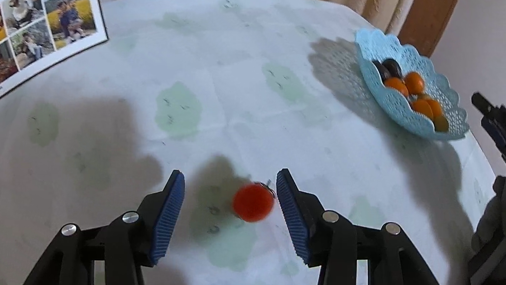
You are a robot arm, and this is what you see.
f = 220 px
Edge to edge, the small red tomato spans 2.8 cm.
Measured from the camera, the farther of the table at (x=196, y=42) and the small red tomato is the table.
